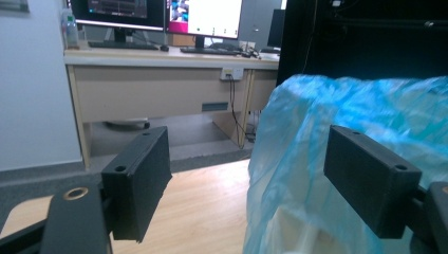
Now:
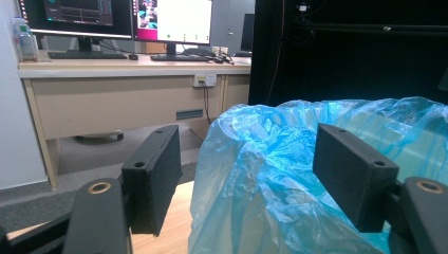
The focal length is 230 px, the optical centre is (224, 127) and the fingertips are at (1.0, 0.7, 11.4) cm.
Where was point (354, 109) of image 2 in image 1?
[406, 87]
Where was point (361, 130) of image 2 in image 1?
[410, 108]
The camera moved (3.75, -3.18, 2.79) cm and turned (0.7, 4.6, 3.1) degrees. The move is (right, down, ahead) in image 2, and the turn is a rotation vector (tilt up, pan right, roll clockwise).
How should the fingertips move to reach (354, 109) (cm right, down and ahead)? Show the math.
Match in image 1: (406, 87)
Lens distortion: small
Corrected for the turn = (406, 87) rotated by (-0.7, -4.6, -3.1) degrees = (375, 83)
Disparity in y = 83 - 109 = -26 px
Pixels from centre = 83 - 127 = -44 px
Depth = (focal length * move down - pixels from centre * move ahead) / disparity = (230 * (-3.18) - (-44) * 2.79) / (-26) = (-731.4 - (-122.76)) / (-26) = -608.64 / (-26) = 23.4 cm
Right of the camera = (x - centre x) * depth / focal length = (354 - 224) * 23.4 / 230 = 13.2 cm
Down from the camera = (y - centre y) * depth / focal length = (109 - 127) * 23.4 / 230 = -1.8 cm
From the fingertips = (right, down, depth) - fingertips = (13.2, -1.8, 23.4) - (1.0, 0.7, 11.4) = (12.2, -2.5, 12.0) cm
Between the fingers? no
